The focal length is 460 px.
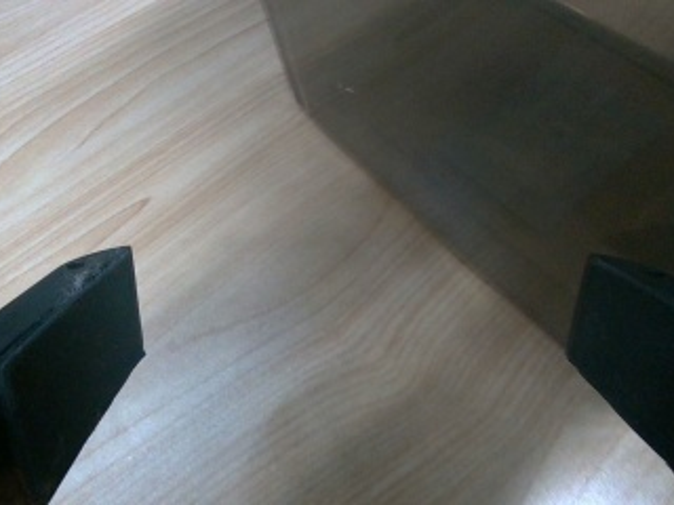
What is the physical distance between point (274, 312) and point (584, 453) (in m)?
0.10

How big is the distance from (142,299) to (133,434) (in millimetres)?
45

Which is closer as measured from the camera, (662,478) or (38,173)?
(662,478)

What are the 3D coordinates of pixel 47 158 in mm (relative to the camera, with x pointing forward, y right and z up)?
(189, -125, 41)

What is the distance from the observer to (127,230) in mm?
170

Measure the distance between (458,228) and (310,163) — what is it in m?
0.06

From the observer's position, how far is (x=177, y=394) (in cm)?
14.1

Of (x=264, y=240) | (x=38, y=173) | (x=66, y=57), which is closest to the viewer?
(x=264, y=240)

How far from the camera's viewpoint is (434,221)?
160mm

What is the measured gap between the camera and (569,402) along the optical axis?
135 mm

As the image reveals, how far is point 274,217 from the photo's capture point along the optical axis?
0.17 meters

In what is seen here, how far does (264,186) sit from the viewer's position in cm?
17.6

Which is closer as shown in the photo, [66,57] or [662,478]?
[662,478]

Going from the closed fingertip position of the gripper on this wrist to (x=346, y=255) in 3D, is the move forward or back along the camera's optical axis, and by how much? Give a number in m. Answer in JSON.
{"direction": "forward", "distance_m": 0.046}

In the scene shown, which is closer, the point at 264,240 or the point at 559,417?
the point at 559,417

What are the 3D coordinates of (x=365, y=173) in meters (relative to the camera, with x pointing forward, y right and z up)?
(0.175, 0.010, 0.030)

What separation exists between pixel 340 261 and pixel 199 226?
0.182 feet

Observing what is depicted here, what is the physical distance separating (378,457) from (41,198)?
163mm

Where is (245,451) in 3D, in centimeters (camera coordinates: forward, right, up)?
(13.3, -2.7, -5.9)

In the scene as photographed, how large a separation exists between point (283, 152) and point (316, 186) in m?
0.02

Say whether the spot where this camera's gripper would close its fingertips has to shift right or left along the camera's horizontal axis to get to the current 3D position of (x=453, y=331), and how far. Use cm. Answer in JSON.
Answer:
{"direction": "right", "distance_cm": 3.3}

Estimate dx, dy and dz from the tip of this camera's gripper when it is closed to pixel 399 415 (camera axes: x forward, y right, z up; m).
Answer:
(0.022, 0.015, -0.040)

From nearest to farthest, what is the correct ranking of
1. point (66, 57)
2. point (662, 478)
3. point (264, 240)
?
point (662, 478) → point (264, 240) → point (66, 57)

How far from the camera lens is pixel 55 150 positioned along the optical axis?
0.19 m

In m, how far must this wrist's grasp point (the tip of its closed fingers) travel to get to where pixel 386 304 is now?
0.04

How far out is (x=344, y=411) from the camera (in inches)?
5.38

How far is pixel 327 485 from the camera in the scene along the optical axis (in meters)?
0.13
